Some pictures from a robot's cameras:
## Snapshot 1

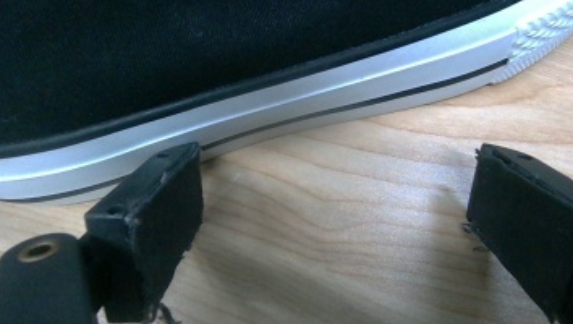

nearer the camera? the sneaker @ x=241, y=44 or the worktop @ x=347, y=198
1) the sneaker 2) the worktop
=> 1
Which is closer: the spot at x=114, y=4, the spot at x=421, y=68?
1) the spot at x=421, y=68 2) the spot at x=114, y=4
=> 2
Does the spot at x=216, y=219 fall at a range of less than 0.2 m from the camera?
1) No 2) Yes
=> 2
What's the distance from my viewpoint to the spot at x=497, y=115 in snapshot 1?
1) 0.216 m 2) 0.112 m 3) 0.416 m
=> 2
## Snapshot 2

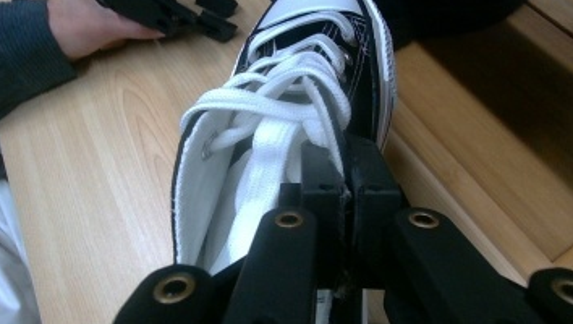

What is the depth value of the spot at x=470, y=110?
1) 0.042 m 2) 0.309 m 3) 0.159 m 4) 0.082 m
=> 2
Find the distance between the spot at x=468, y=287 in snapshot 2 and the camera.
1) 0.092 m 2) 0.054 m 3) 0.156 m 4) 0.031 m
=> 2
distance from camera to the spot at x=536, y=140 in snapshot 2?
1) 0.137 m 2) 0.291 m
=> 2
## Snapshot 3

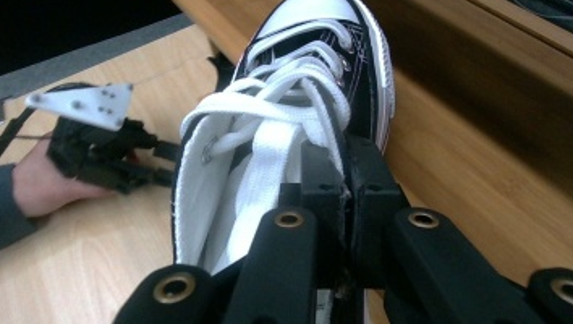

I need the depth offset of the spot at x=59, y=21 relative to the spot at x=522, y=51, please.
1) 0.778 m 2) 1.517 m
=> 1
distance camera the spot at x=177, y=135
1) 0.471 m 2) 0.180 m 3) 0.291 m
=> 1
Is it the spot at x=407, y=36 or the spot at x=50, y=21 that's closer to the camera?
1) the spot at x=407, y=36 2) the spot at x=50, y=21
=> 1
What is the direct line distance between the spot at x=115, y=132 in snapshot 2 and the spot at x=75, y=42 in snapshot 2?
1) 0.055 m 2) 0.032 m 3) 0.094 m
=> 3
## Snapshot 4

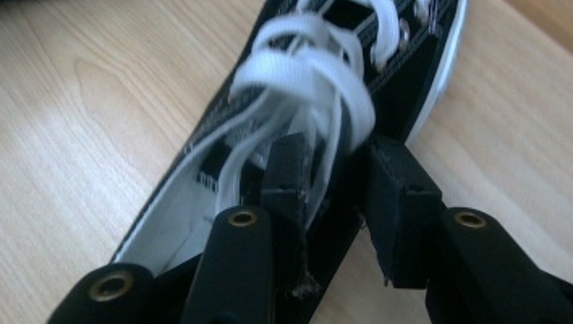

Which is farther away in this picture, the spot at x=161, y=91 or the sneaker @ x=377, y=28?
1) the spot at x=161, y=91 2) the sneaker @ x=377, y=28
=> 1
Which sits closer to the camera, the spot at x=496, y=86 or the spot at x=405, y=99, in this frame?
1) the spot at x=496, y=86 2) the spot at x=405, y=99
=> 2
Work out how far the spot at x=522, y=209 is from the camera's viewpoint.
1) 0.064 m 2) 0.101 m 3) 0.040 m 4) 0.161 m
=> 4
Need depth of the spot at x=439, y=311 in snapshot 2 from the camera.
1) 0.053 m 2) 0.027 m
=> 1
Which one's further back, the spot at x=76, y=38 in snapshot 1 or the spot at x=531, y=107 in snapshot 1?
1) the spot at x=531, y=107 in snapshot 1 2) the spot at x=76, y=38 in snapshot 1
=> 1
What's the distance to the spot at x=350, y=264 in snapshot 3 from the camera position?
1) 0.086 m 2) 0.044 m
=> 1
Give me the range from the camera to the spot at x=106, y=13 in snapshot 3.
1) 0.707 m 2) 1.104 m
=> 2
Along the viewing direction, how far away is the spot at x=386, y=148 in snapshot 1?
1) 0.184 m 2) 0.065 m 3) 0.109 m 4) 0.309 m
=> 3
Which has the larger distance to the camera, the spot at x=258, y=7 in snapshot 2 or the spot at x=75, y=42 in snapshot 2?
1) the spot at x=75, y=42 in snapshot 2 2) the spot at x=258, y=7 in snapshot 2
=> 2
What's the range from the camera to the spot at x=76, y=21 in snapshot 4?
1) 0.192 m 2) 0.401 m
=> 1
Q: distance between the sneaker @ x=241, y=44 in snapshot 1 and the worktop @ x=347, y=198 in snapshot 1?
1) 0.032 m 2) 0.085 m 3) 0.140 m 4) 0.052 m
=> 4
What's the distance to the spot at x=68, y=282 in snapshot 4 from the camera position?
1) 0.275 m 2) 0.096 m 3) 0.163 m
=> 3
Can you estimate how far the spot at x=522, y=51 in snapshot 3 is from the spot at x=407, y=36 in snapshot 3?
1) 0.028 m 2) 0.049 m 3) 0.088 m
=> 3
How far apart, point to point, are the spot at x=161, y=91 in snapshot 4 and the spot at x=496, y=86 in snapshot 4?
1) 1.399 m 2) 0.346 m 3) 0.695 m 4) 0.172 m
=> 4
